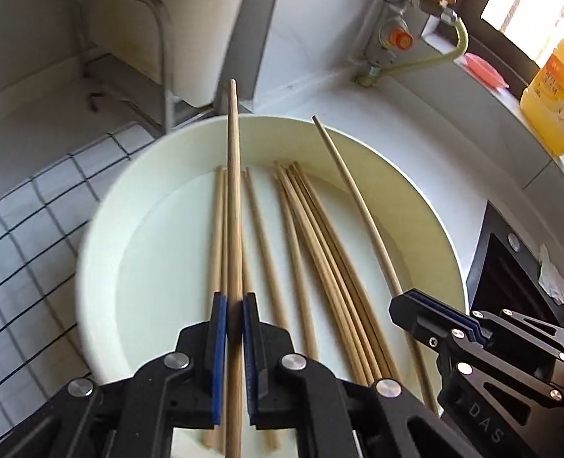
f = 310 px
d_depth(the gas valve seen at (398, 34), the round cream tray seen at (114, 209))	188mm
